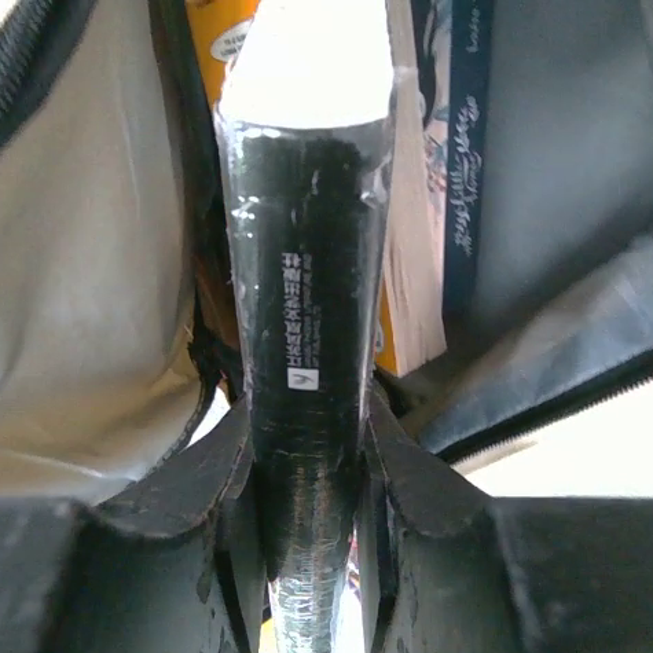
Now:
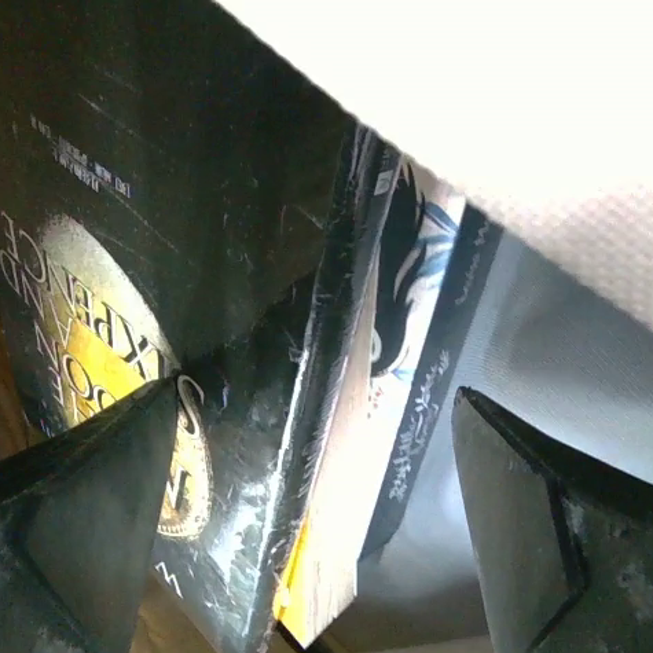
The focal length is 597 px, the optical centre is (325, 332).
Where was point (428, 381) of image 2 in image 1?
[462, 122]
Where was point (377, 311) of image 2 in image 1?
[410, 59]
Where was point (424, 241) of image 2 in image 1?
[434, 3]
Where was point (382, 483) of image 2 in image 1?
[446, 224]
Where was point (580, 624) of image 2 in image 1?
on the gripper
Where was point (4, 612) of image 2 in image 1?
on the gripper
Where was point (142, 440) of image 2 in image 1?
on the gripper
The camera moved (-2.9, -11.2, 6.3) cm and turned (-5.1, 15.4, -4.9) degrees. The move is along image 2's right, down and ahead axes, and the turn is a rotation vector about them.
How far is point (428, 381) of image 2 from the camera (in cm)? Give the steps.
Match in image 1: (462, 122)
Lens distortion: small
Corrected for the turn = (462, 122) rotated by (5.1, -15.4, 4.9) degrees = (321, 73)
Shift in y = 73 − 381 = -308 px
Pixels from centre = 73 − 332 = -259 px
Depth = (focal length × move down − pixels from centre × move ahead) ÷ shift = (597 × (-11.2) − (-259) × 6.3) ÷ (-308) = (-6686.4 − (-1631.7)) ÷ (-308) = -5054.7 ÷ (-308) = 16.4 cm
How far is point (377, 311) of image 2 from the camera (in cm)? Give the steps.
Match in image 1: (410, 59)
Lens distortion: small
Corrected for the turn = (410, 59) rotated by (5.1, -15.4, 4.9) degrees = (275, -4)
Shift in y = -4 − 311 = -315 px
Pixels from centre = -4 − 332 = -336 px
Depth = (focal length × move down − pixels from centre × move ahead) ÷ shift = (597 × (-11.2) − (-336) × 6.3) ÷ (-315) = (-6686.4 − (-2116.8)) ÷ (-315) = -4569.6 ÷ (-315) = 14.5 cm
